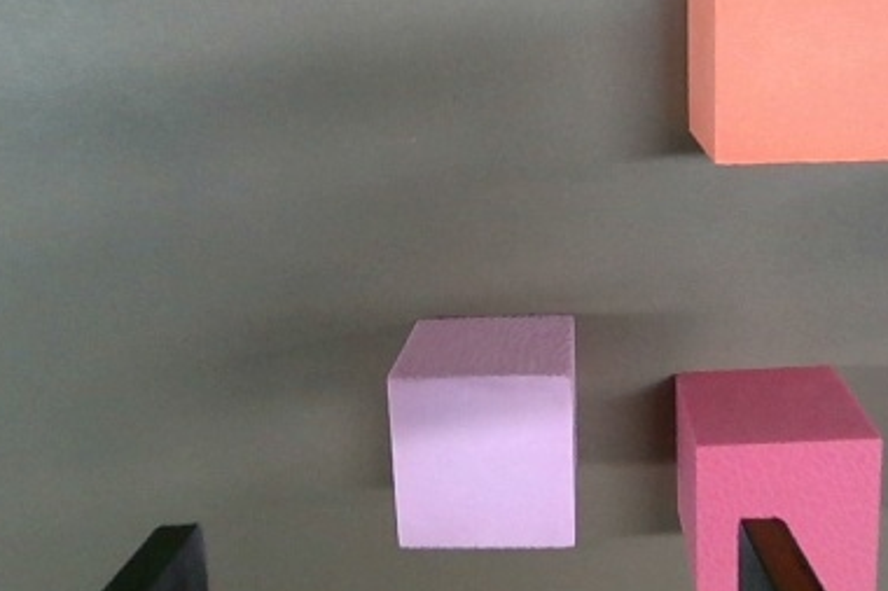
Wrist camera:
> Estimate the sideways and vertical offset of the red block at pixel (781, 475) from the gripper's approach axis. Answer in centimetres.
To line the gripper up with the red block at pixel (781, 475) in its own frame, it should move 9.2 cm to the right and 4.3 cm down.
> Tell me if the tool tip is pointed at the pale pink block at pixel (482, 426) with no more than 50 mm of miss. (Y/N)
Y
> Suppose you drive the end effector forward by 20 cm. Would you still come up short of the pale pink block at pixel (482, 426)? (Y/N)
N
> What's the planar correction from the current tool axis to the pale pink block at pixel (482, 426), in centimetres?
Go 0.4 cm to the left and 2.4 cm down.
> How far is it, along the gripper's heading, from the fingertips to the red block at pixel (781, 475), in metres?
Looks like 0.124 m.
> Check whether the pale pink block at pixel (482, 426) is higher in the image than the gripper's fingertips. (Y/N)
Y.
